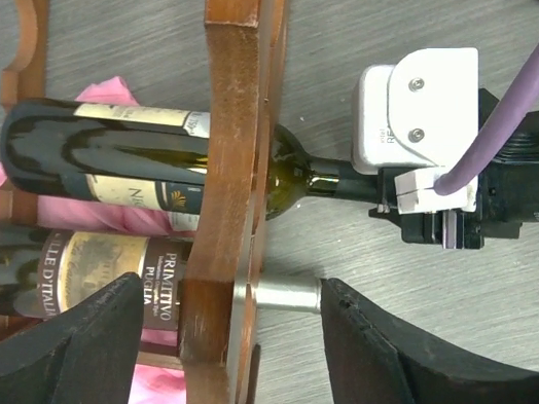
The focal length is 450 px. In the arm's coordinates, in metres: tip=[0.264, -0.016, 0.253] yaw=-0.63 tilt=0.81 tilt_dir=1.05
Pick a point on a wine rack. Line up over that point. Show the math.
Wine rack: pixel (214, 354)
Going straight down, the gripper lands at: (230, 281)
Offset right in the image ≈ -0.001 m
Offset up in the image ≈ -0.018 m
Image right, in the arm's axes = (cos(yaw), sin(yaw)) = (cos(-0.63), sin(-0.63)) = (0.808, -0.589)
Image up, in the arm's axes = (-sin(yaw), cos(yaw)) = (0.589, 0.808)
Move = offset right × image right + offset up × image up = -0.001 × (0.808, -0.589) + (-0.018) × (0.589, 0.808) = (-0.011, -0.014) m
Target = tip + move = (0.264, -0.016) + (-0.011, -0.014) = (0.253, -0.030) m
Length of the move = √((-0.011)² + (-0.014)²) = 0.018 m
Lined up already (within 0.02 m)? 0.018 < 0.02, so yes
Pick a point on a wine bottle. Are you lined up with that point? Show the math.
Wine bottle: pixel (94, 152)
Going straight down, the gripper lands at: (230, 281)
Offset right in the image ≈ -0.108 m
Offset up in the image ≈ 0.057 m
Image right, in the arm's axes = (cos(yaw), sin(yaw)) = (cos(-0.63), sin(-0.63)) = (0.808, -0.589)
Image up, in the arm's axes = (-sin(yaw), cos(yaw)) = (0.589, 0.808)
Move = offset right × image right + offset up × image up = -0.108 × (0.808, -0.589) + 0.057 × (0.589, 0.808) = (-0.054, 0.110) m
Target = tip + move = (0.264, -0.016) + (-0.054, 0.110) = (0.210, 0.094) m
Length of the move = √((-0.054)² + 0.110²) = 0.123 m
Lined up (within 0.02 m)? 0.123 ≥ 0.02, so no
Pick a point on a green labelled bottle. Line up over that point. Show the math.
Green labelled bottle: pixel (24, 270)
Going straight down, the gripper lands at: (230, 281)
Offset right in the image ≈ -0.173 m
Offset up in the image ≈ -0.026 m (as if seen from straight overhead; perspective puts the point's pixel above the landing spot)
Image right, in the arm's axes = (cos(yaw), sin(yaw)) = (cos(-0.63), sin(-0.63)) = (0.808, -0.589)
Image up, in the arm's axes = (-sin(yaw), cos(yaw)) = (0.589, 0.808)
Move = offset right × image right + offset up × image up = -0.173 × (0.808, -0.589) + (-0.026) × (0.589, 0.808) = (-0.155, 0.081) m
Target = tip + move = (0.264, -0.016) + (-0.155, 0.081) = (0.109, 0.065) m
Length of the move = √((-0.155)² + 0.081²) = 0.175 m
Lined up already (within 0.02 m)? 0.175 ≥ 0.02, so no
